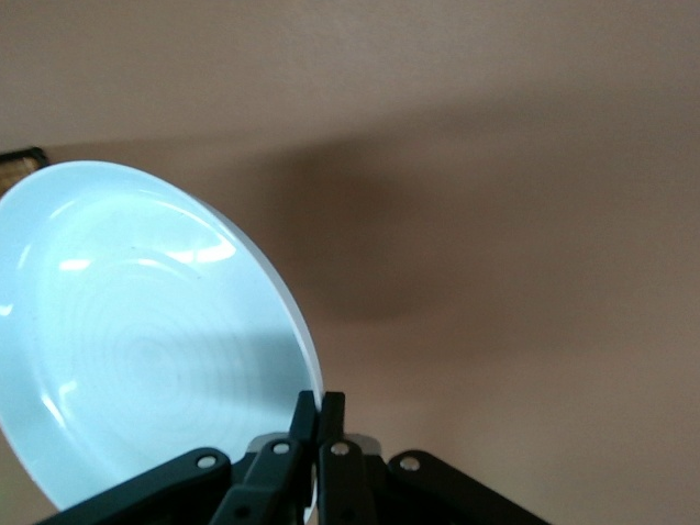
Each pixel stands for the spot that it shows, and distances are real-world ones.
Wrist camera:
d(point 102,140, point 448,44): 35.9 centimeters
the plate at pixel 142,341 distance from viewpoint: 19.2 centimeters
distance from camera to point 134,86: 41.8 centimeters
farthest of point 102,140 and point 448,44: point 102,140
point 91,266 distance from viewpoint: 18.5 centimeters
